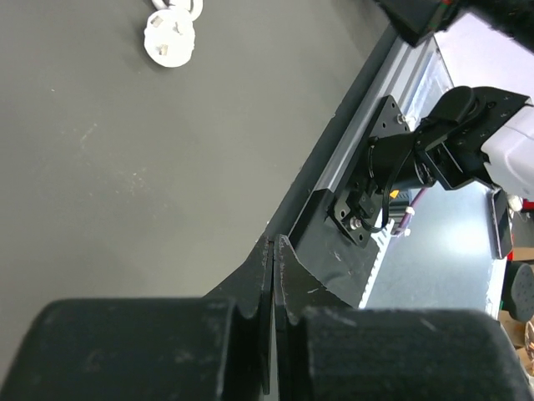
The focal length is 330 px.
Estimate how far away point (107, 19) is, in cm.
20.1
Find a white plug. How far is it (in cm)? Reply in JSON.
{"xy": [169, 32], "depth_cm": 20.7}
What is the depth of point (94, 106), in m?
0.195
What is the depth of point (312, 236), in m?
0.315
